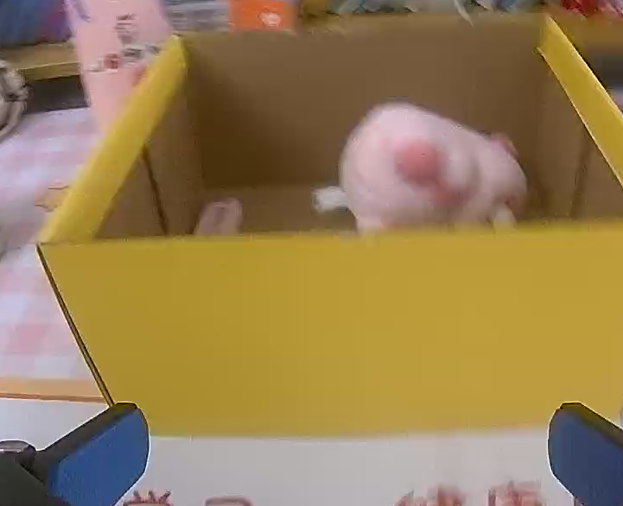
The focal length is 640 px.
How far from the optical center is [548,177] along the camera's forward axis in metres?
0.386

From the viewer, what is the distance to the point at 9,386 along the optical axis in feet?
1.089

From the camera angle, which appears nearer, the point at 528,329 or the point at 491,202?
the point at 528,329

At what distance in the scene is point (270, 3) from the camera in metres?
0.566

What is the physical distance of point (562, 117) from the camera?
0.349 m

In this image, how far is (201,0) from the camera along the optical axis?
0.578 m

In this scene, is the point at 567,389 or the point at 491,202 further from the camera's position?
the point at 491,202

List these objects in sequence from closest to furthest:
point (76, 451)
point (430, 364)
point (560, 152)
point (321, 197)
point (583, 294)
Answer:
point (76, 451) < point (583, 294) < point (430, 364) < point (560, 152) < point (321, 197)

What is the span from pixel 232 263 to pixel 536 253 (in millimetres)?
105

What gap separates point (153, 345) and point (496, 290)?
136mm

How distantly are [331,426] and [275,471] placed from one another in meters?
0.033

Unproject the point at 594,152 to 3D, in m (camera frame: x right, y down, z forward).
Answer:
(0.139, -0.050, 0.296)

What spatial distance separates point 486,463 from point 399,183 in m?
0.154

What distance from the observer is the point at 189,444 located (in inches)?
11.62

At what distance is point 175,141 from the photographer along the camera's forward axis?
379 mm

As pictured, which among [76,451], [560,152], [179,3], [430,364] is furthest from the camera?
[179,3]

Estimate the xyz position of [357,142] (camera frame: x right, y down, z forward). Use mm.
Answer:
(26, -63, 366)

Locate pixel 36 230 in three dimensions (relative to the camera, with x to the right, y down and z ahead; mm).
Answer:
(-203, -16, 448)

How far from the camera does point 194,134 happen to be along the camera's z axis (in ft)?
1.395

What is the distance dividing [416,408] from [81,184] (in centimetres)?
17.2

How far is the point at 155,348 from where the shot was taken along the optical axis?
0.257 m

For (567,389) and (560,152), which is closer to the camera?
(567,389)

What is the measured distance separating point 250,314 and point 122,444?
0.403 ft
